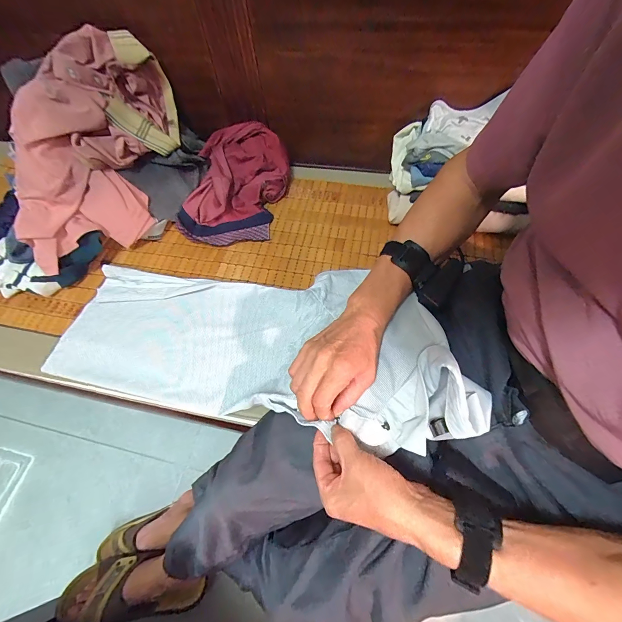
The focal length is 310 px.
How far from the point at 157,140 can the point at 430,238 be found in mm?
548

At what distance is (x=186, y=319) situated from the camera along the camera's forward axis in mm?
545

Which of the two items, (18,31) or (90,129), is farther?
(18,31)

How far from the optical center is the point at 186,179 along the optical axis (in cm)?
66.5

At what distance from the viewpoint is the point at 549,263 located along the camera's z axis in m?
0.267

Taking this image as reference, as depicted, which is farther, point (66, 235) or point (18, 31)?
point (18, 31)

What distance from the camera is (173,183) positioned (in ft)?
2.133

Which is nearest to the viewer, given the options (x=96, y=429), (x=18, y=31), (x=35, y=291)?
(x=35, y=291)

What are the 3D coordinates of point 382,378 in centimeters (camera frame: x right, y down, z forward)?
(8.6, 8.0, 37.6)

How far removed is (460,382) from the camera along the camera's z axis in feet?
0.922

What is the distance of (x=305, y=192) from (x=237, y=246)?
0.205 metres

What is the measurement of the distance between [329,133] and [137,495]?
3.281 feet

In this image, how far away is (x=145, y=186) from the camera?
622 millimetres

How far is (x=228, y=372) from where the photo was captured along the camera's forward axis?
49.1 centimetres

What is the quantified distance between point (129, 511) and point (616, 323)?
101.0cm

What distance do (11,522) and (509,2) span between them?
4.972 ft

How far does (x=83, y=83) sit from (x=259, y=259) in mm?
433

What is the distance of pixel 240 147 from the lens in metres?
0.667

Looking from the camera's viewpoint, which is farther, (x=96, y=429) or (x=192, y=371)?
(x=96, y=429)

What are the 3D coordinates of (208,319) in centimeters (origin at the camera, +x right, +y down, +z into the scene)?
(-17.7, 1.3, 54.0)

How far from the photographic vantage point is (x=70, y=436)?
2.806 feet

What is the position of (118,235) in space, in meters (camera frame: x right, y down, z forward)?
(-0.371, -0.146, 0.602)

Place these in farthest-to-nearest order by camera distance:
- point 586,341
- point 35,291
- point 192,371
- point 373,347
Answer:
1. point 35,291
2. point 192,371
3. point 373,347
4. point 586,341
